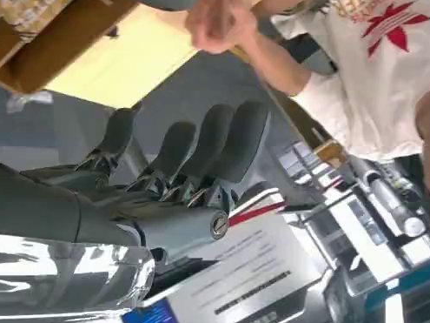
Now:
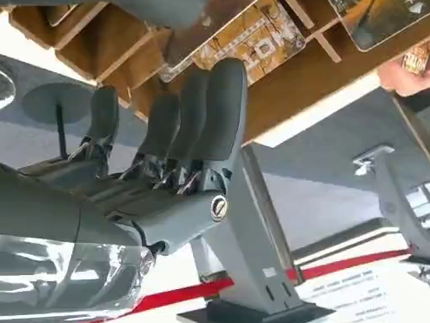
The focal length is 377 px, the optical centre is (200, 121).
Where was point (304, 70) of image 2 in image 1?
[92, 13]
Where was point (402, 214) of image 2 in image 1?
[276, 172]
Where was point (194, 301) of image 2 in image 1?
hidden
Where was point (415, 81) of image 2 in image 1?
[222, 35]
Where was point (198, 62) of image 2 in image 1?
[3, 11]
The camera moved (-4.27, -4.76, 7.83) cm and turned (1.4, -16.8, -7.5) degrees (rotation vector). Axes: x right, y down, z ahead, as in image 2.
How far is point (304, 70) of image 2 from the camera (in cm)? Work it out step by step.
In image 1: (92, 13)
Lens distortion: small
Corrected for the turn = (92, 13) rotated by (-1.4, 16.8, 7.5) degrees = (219, 21)
Shift in x = 219 - 304 = -85 px
Pixels from centre = 219 - 200 = 19 px
Depth = (focal length * move right - pixels from centre * move ahead) / shift = (377 * (-4.27) - 19 * 7.83) / (-85) = (-1609.79 - 148.77) / (-85) = -1758.56 / (-85) = 20.7 cm
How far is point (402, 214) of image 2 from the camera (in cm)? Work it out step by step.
In image 1: (276, 172)
Lens distortion: small
Corrected for the turn = (276, 172) rotated by (-1.4, 16.8, 7.5) degrees = (393, 206)
Shift in x = 393 - 402 = -9 px, too small to triangulate
Depth by eye: about 307.2 cm
